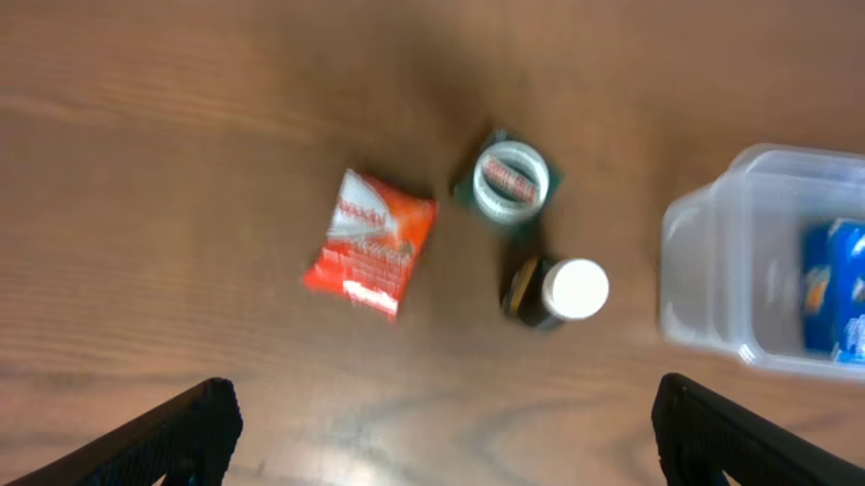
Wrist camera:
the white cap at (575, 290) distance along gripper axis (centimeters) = 12.6
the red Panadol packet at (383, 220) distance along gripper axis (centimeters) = 20.8
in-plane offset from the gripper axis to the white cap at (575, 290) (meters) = 0.075 to the right, 0.052 down
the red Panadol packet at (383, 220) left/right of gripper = left
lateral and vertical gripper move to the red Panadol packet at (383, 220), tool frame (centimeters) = 3.5 to the left, 4.7 down
